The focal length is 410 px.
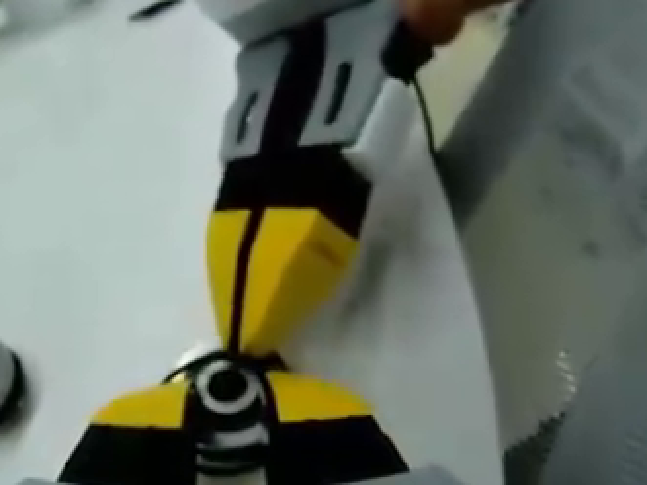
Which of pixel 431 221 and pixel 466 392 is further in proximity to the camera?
pixel 431 221

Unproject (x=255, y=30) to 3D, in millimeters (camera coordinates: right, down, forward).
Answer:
(-26, -89, 157)

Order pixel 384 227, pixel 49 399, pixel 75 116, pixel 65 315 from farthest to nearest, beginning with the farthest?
pixel 75 116 > pixel 384 227 > pixel 65 315 > pixel 49 399

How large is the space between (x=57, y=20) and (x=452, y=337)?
796 millimetres

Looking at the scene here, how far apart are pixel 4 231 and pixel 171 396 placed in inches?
6.75

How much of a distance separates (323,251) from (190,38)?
42.0 centimetres

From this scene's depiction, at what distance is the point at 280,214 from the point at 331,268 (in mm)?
23

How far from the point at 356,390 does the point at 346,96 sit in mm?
103

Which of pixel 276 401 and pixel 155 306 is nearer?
pixel 276 401

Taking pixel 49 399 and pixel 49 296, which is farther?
pixel 49 296

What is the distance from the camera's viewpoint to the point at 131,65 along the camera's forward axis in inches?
14.42

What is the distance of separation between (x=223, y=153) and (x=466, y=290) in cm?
12.4

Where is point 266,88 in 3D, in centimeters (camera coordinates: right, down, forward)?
(-2.1, -6.1, 15.8)

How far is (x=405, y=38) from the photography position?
0.13 m

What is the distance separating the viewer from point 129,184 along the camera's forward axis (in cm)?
22.4

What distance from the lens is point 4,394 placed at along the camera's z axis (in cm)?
11.1

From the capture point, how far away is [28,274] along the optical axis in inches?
6.62

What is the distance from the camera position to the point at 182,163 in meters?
0.24

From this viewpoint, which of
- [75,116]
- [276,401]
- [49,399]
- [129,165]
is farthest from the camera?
[75,116]

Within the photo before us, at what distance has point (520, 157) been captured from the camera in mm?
222

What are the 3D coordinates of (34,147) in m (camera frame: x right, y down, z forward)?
(-0.214, -0.068, 0.250)

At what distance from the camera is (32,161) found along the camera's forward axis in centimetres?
23.7

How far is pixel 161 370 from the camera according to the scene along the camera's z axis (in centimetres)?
14.6
